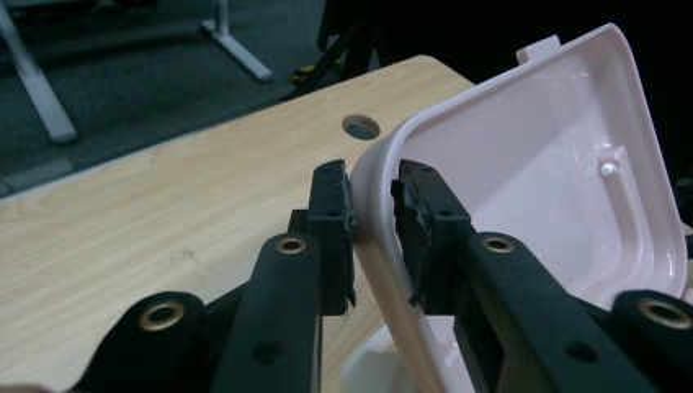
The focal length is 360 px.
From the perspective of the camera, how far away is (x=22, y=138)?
1174 mm

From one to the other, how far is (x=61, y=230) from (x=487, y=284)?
1.115 ft

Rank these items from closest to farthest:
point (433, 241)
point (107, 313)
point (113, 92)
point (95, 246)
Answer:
point (433, 241)
point (107, 313)
point (95, 246)
point (113, 92)

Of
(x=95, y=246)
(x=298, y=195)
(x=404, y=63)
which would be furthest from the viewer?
(x=404, y=63)

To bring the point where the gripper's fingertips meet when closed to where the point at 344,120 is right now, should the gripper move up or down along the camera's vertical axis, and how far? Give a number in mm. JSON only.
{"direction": "up", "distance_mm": 92}

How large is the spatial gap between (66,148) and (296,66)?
1014 millimetres

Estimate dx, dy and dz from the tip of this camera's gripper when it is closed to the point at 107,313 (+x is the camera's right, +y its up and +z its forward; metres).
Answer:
(-0.177, -0.089, 0.146)

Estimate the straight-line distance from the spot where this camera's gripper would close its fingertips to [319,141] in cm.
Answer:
31.4

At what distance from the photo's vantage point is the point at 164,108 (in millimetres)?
1389

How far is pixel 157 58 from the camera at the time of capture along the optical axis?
1.57 meters

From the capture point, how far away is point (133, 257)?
28.3cm

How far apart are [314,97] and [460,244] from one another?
0.42m

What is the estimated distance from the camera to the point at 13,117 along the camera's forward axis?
1221 mm

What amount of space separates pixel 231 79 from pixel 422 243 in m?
1.67

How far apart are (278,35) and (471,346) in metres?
2.06

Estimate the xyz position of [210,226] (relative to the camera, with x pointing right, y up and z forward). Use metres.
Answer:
(-0.121, -0.026, 0.314)

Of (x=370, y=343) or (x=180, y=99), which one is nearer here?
(x=370, y=343)

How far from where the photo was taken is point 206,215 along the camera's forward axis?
0.32m

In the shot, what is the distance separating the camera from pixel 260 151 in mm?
385

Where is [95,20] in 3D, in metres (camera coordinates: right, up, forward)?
(-1.185, 0.831, 1.659)

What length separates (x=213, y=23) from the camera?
1.73 meters

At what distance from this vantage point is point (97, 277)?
0.878ft

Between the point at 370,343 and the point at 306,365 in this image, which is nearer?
the point at 306,365

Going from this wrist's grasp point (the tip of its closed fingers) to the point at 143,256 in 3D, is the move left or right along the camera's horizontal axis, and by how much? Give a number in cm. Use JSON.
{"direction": "left", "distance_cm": 17.0}

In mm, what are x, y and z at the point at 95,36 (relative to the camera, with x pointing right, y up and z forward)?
(-1132, 720, 1584)

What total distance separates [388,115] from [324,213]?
0.41m

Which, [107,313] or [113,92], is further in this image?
[113,92]
